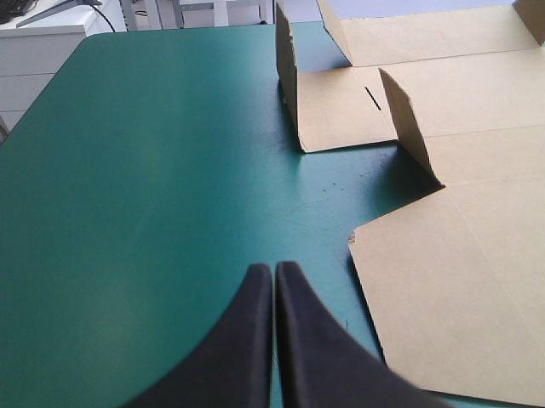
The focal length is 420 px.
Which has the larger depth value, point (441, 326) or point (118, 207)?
point (118, 207)
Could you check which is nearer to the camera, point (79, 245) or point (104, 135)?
point (79, 245)
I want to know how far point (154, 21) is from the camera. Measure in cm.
180.0
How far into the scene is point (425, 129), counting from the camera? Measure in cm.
46.4
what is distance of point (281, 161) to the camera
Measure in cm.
43.3
